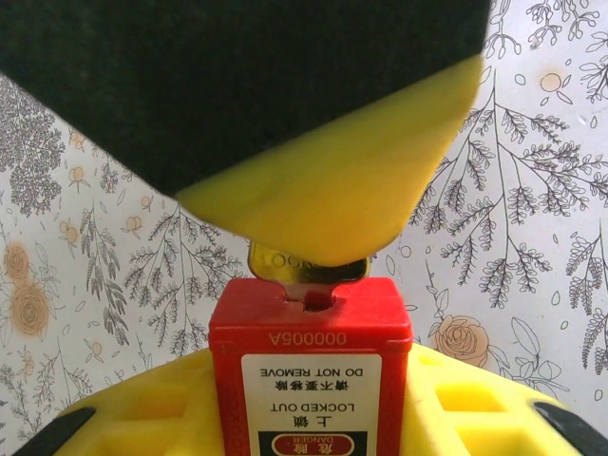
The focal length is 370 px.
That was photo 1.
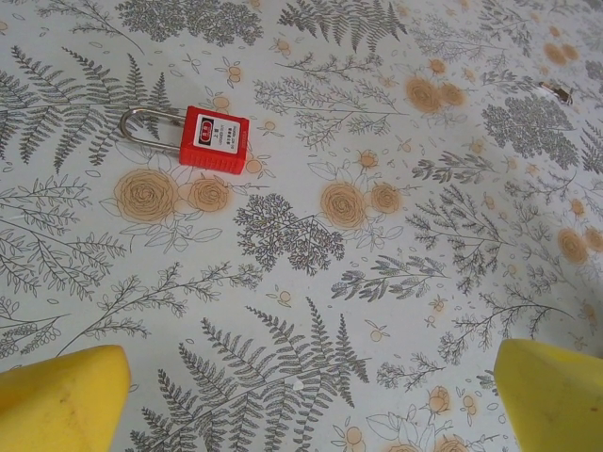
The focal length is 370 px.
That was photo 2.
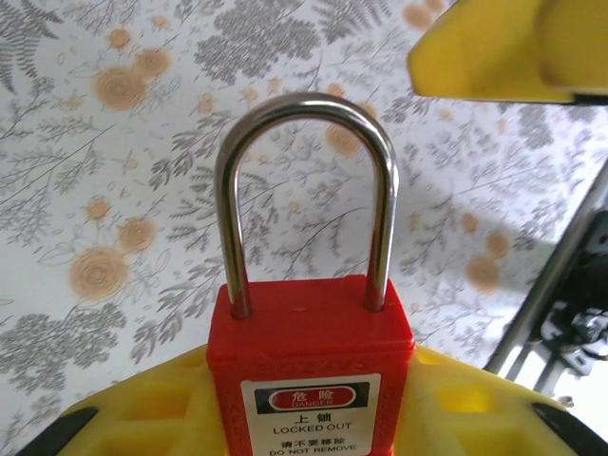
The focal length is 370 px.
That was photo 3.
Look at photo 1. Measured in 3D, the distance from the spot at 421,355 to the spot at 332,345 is 3 cm.
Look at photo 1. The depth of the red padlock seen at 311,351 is 7 cm.
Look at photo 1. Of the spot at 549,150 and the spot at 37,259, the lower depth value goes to the spot at 549,150.
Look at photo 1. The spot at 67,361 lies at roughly 29 cm from the camera.
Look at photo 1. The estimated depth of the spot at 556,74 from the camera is 18 cm.
